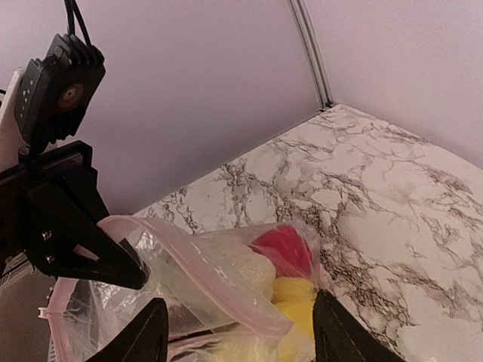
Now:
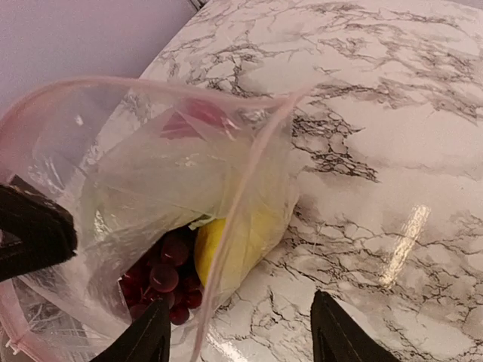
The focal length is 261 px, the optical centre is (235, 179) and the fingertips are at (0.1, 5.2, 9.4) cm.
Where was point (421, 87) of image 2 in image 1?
[481, 304]
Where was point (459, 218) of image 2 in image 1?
out of view
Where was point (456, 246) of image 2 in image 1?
out of view
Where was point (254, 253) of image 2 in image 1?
out of view
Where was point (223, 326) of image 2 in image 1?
out of view
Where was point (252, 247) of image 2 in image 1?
out of view
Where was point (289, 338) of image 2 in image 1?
out of view
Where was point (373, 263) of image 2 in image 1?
out of view
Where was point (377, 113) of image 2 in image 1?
[436, 315]
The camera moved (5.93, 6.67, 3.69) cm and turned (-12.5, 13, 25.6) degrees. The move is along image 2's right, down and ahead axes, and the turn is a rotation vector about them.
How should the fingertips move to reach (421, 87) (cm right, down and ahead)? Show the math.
In image 1: (481, 304)
Lens distortion: too large to triangulate
Depth by eye: about 21.1 cm
Right of the camera: about 19.4 cm
Down from the camera: about -9.6 cm
From the fingertips = (right, down, depth) - fingertips = (19.4, -9.6, 21.1) - (0.1, 5.2, 9.4) = (19.3, -14.8, 11.7) cm
Would the fingertips close on that exact spot? no
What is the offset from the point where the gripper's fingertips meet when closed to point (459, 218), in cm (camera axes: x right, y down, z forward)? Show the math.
In image 1: out of view, so can't triangulate
Depth by eye: about 15.3 cm
Right of the camera: about 18.0 cm
Down from the camera: about 3.1 cm
From the fingertips = (right, down, depth) - fingertips = (18.0, 3.1, 15.3) - (0.1, 5.2, 9.4) = (17.9, -2.1, 5.9) cm
Would the fingertips close on that exact spot? no
